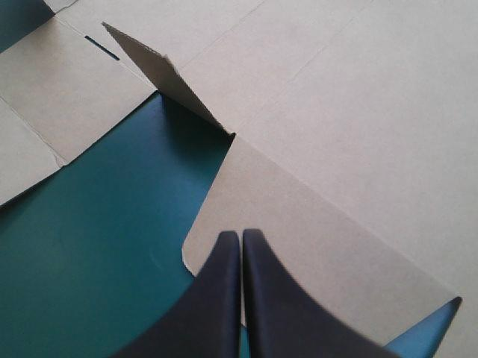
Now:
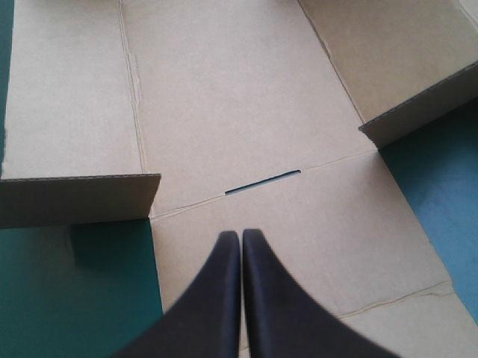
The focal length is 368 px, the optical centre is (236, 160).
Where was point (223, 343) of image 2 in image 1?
on the gripper
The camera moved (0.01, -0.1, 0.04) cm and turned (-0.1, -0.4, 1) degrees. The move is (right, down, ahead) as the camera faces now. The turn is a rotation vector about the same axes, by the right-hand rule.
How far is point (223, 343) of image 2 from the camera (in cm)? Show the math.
Same point in image 1: it moves with the camera, so can't triangulate
Depth by eye ≈ 6.1 cm
